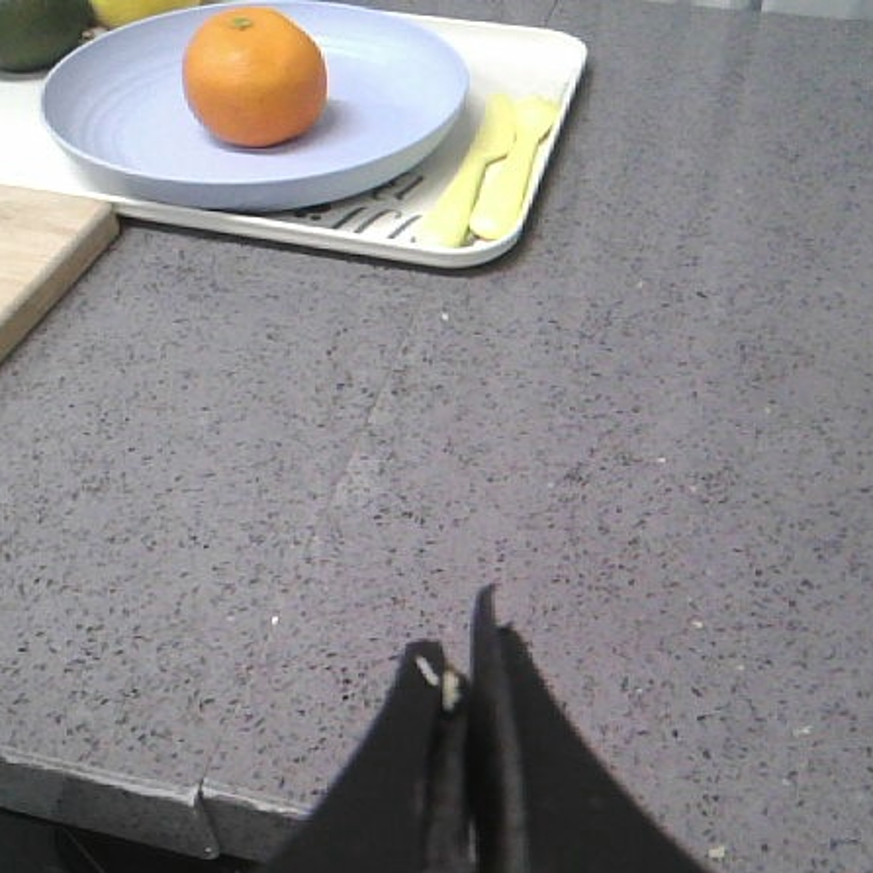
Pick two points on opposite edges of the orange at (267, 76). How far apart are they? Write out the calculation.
Actual size ≈ 7.1 cm
Edge pixels: (183, 76), (325, 76)
Size in pixels = 325 − 183 = 142 px
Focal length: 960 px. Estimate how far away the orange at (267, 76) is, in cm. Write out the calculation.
Depth = focal length × actual size / size in pixels = 960 × 7.1 / 142 = 48.0 cm
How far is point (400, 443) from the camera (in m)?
0.365
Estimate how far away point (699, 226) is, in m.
0.479
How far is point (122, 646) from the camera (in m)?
0.302
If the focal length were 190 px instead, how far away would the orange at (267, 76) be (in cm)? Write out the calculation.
Depth = focal length × actual size / size in pixels = 190 × 7.1 / 142 = 9.5 cm
